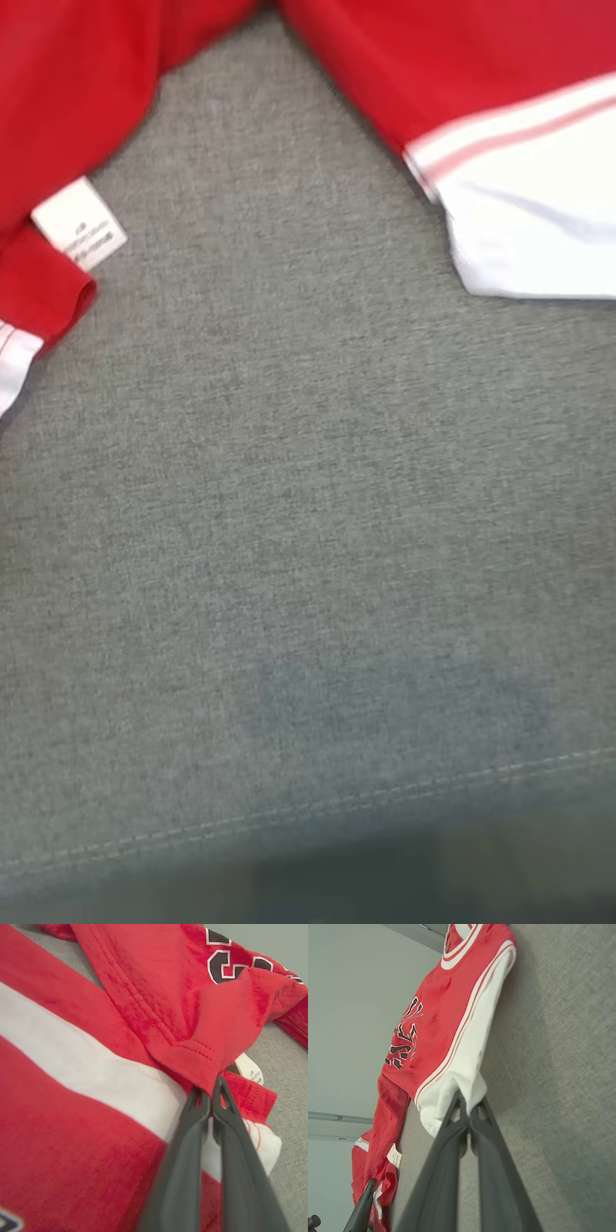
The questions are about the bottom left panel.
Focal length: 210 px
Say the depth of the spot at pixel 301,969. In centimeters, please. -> ~66.3 cm
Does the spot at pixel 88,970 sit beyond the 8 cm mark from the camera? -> Yes
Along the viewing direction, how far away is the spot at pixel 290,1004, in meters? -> ~0.186 m
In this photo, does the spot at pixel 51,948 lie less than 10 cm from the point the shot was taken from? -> No
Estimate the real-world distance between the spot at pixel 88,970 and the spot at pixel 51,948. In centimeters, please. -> ~2.8 cm
